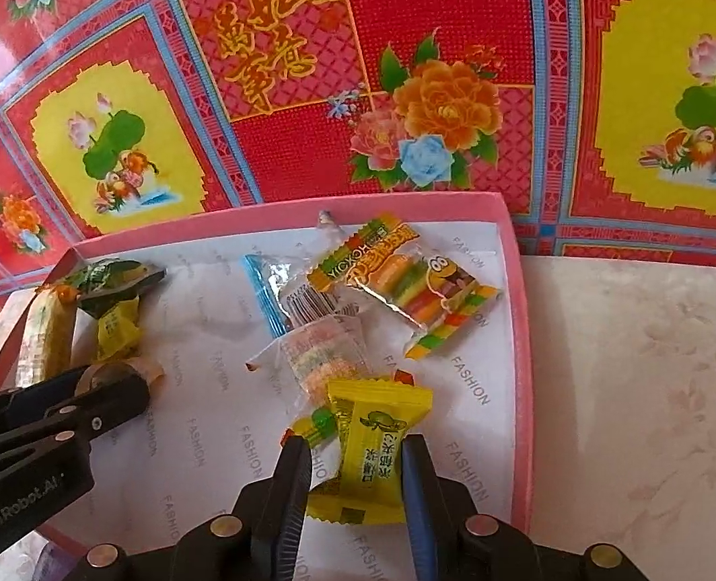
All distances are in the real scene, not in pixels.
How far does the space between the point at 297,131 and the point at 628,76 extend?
0.14 meters

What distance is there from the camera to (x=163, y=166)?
0.634ft

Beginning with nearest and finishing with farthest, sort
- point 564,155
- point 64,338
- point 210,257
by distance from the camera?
point 564,155 → point 64,338 → point 210,257

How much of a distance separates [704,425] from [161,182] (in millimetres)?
273

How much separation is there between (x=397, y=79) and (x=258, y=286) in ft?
0.34

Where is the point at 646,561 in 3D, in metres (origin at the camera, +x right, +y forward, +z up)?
(0.091, 0.084, -0.081)

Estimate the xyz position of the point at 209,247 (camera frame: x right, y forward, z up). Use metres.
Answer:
(-0.084, 0.225, 0.026)

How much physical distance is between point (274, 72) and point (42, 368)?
0.589 ft

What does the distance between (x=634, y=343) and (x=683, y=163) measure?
0.08 m

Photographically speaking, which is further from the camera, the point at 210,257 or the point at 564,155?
the point at 210,257

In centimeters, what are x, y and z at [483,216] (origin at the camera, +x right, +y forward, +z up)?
(5.5, 17.6, 3.3)

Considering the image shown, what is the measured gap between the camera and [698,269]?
158 millimetres

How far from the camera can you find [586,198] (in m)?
0.16

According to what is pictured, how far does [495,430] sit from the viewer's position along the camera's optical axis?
129 millimetres

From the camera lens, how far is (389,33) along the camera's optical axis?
132 mm

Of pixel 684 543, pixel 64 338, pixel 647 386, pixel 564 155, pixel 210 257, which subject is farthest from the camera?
pixel 210 257

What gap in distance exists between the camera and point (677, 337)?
0.13m

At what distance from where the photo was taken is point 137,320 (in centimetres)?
21.1

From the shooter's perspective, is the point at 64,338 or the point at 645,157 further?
the point at 64,338

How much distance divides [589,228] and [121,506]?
0.807 ft

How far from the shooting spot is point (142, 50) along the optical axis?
144 millimetres

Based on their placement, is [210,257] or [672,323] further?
[210,257]

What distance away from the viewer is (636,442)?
11.3cm
